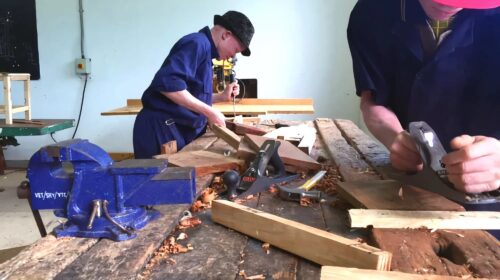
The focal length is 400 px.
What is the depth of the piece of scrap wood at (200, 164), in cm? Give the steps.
Edges: (156, 158), (239, 158)
Physical size ≈ 29.8 cm
Size in pixels = 239 − 156 = 83 px
Distance from the camera = focal length × physical size / size in pixels = 400 × 29.8 / 83 = 143.6 cm
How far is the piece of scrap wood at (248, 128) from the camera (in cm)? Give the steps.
Edges: (225, 122), (266, 132)
Physical size ≈ 23.3 cm
Size in pixels = √((266 − 225)² + (132 − 122)²) = 42 px
Distance from the camera = focal length × physical size / size in pixels = 400 × 23.3 / 42 = 221.9 cm
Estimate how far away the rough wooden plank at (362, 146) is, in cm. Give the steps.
Edges: (340, 118), (387, 166)
Physical size ≈ 32.2 cm
Size in pixels = √((387 − 340)² + (166 − 118)²) = 67 px
Distance from the camera = focal length × physical size / size in pixels = 400 × 32.2 / 67 = 192.2 cm
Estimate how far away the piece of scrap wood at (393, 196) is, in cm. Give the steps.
Edges: (349, 203), (462, 206)
Physical size ≈ 28.9 cm
Size in pixels = √((462 − 349)² + (206 − 203)²) = 113 px
Distance from the camera = focal length × physical size / size in pixels = 400 × 28.9 / 113 = 102.3 cm
